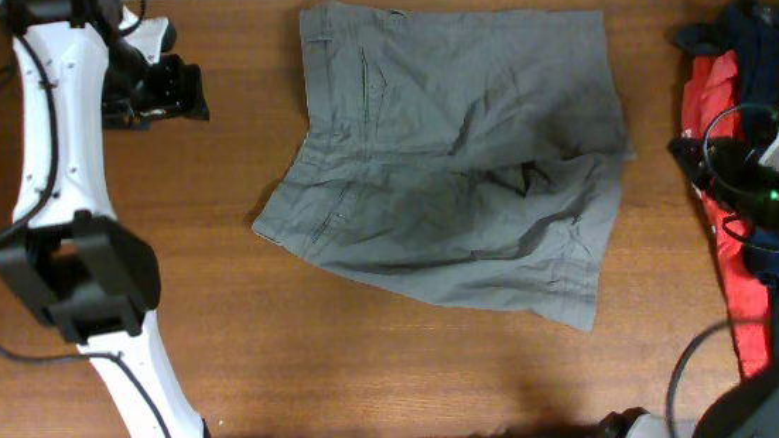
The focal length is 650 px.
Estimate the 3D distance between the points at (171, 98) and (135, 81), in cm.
4.7
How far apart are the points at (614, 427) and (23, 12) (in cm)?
71.7
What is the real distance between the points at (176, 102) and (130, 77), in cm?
5.8
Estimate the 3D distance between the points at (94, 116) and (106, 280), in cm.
14.1
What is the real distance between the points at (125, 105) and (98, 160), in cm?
18.8
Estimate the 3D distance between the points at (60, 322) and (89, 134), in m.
0.162
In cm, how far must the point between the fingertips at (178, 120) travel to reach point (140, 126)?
4.7
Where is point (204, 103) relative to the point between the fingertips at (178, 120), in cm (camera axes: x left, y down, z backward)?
-3.9, -1.9, 2.5
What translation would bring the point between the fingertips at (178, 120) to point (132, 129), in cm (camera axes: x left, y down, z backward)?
4.5, 1.4, 3.9
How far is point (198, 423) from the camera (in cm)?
69.5
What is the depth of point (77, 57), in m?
0.545
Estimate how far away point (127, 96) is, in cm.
69.7
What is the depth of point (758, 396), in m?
0.444
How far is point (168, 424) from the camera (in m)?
0.637
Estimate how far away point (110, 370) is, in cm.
58.9
